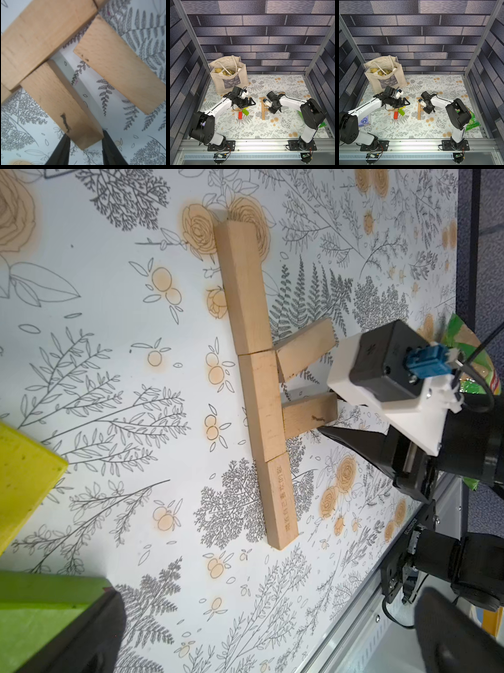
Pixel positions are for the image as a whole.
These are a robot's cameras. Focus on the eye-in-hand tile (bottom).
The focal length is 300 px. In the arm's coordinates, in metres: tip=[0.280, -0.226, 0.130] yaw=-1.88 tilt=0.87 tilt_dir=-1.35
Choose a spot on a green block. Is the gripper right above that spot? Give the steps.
Green block: at (19, 626)
Spot straight below the gripper: (130, 518)
Offset right in the picture ≈ -0.054 m
Offset up in the picture ≈ -0.021 m
Picture right, in the arm's axes = (cos(yaw), sin(yaw)) = (cos(-1.88), sin(-1.88)) = (-0.304, -0.953)
Picture up, in the arm's axes = (-sin(yaw), cos(yaw)) = (0.953, -0.304)
Move = offset right × picture right + offset up × picture up = -0.054 × (-0.304, -0.953) + (-0.021) × (0.953, -0.304) = (-0.004, 0.058) m
New position = tip + move = (0.280, -0.226) + (-0.004, 0.058) = (0.276, -0.168) m
Distance to move = √((-0.004)² + 0.058²) = 0.058 m
Lined up (within 0.02 m)? 0.058 ≥ 0.02, so no
